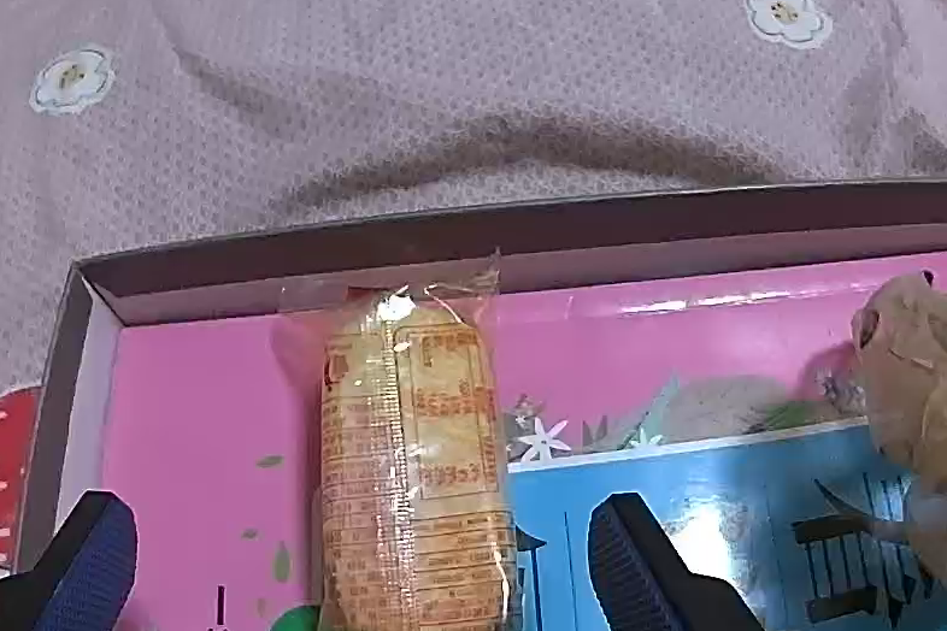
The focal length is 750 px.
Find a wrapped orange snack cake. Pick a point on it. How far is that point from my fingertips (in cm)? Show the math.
Where the fingertips would meet: at (368, 500), depth ≈ 13.1 cm
Wrapped orange snack cake: at (412, 494), depth ≈ 14.5 cm
Ahead = object depth - fingertip depth = 14.5 - 13.1 = 1.4 cm
Right of the fingertips ≈ 0.9 cm
Down from the fingertips ≈ 0.3 cm
Total distance = √(ahead² + right² + down²) = √(1.4² + 0.9² + 0.3²) = 1.7 cm
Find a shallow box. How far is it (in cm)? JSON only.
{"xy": [563, 211], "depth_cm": 17.7}
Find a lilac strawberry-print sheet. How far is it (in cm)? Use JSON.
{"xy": [382, 24], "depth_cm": 24.7}
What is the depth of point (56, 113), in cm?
25.2
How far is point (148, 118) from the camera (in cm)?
24.2
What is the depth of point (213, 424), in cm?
18.6
